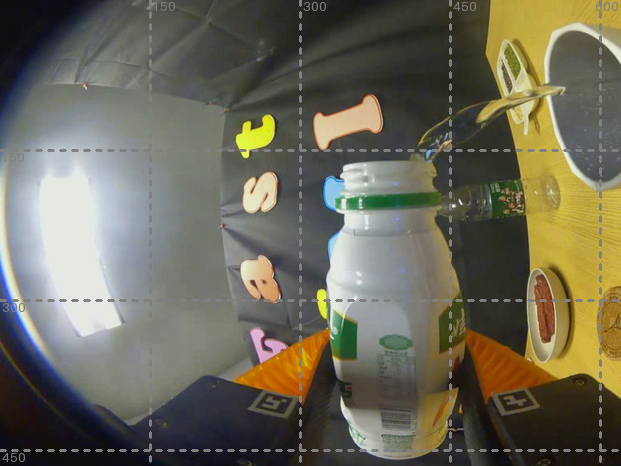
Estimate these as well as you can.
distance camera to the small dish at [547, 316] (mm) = 279
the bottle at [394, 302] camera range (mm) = 80
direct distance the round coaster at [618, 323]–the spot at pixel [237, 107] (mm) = 1421
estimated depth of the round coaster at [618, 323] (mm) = 111
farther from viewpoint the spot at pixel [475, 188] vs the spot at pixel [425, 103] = spot at pixel [425, 103]
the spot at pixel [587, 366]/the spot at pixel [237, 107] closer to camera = spot at pixel [587, 366]
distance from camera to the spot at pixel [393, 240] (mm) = 84
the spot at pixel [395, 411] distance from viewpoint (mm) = 86
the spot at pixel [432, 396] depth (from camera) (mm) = 83
